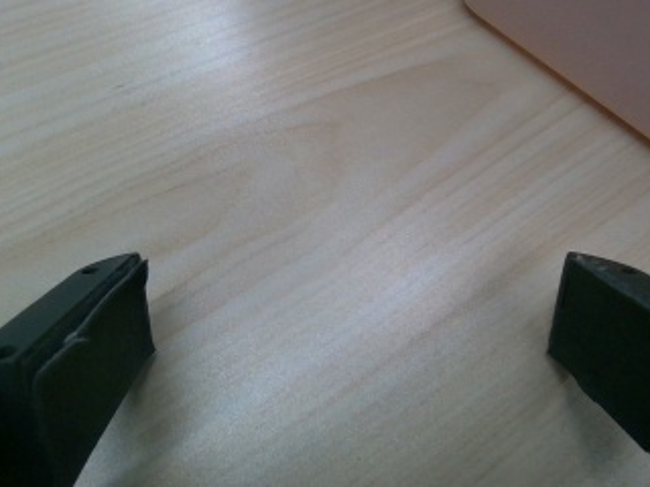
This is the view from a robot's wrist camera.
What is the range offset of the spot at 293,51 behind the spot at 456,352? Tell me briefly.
Something like 42 mm.
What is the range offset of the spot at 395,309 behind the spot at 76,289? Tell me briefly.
Something like 33 mm.
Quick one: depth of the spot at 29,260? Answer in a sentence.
The camera is 106 mm from the spot at 29,260.
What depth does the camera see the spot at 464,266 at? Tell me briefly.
Close to 111 mm.
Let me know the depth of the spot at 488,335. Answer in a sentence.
I'd say 103 mm.
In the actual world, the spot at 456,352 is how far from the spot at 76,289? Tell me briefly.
approx 79 mm
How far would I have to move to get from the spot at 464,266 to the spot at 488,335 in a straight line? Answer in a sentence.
I get 18 mm.
